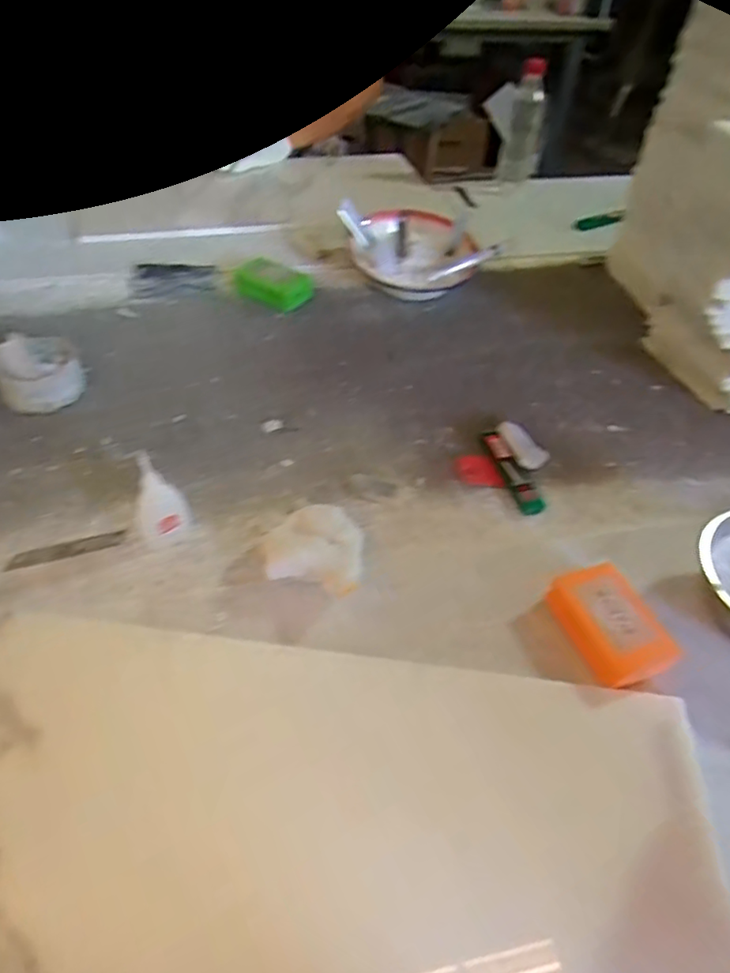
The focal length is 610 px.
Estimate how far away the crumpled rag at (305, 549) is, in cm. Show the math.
Endpoints: (259, 548), (364, 548)
True size ~ 9.3 cm
Apparent size = 364 - 259 = 105 px
Depth = focal length * true size / apparent size = 610 * 9.3 / 105 = 54.0 cm
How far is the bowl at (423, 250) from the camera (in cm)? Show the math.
Endpoints: (349, 248), (482, 248)
True size ~ 19.6 cm
Apparent size = 482 - 349 = 133 px
Depth = focal length * true size / apparent size = 610 * 19.6 / 133 = 89.9 cm
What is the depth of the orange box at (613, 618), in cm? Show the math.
Endpoints: (572, 571), (647, 680)
True size ~ 10.8 cm
Apparent size = sqrt((647 - 572)**2 + (680 - 571)**2) = 132 px
Depth = focal length * true size / apparent size = 610 * 10.8 / 132 = 49.9 cm
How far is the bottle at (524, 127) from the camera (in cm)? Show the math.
Endpoints: (542, 58), (512, 182)
True size ~ 23.6 cm
Apparent size = sqrt((542 - 512)**2 + (182 - 58)**2) = 128 px
Depth = focal length * true size / apparent size = 610 * 23.6 / 128 = 112.5 cm
